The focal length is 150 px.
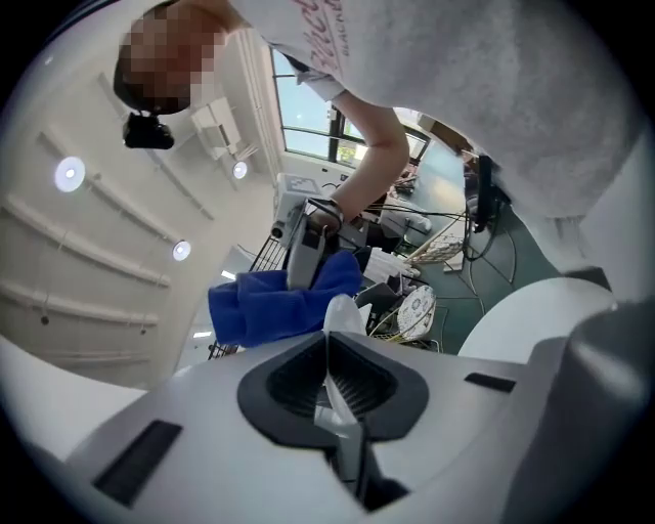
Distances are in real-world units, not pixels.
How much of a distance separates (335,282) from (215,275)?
6129 millimetres

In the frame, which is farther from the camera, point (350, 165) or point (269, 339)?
point (350, 165)

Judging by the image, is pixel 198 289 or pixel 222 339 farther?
pixel 198 289

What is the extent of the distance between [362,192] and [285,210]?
0.511 ft

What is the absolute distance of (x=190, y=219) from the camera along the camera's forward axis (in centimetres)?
405.7

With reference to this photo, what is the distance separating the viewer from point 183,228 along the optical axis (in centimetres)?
392.2

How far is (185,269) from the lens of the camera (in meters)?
4.289

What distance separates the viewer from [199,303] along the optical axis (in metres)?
4.323

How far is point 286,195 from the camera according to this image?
0.185 m

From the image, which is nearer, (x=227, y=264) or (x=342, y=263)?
(x=342, y=263)

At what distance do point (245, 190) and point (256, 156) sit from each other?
1442mm

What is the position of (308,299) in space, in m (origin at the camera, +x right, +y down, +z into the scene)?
(-0.015, 0.035, 0.131)

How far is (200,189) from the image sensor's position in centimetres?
380.4

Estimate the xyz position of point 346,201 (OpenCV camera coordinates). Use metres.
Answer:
(0.038, -0.108, 0.272)

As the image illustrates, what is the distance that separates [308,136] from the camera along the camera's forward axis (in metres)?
3.968

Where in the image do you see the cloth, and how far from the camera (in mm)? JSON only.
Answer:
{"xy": [275, 303], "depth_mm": 114}

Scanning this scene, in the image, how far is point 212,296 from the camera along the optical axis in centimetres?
10.3

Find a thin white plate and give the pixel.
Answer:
(344,313)

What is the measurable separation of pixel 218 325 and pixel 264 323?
0.034 meters
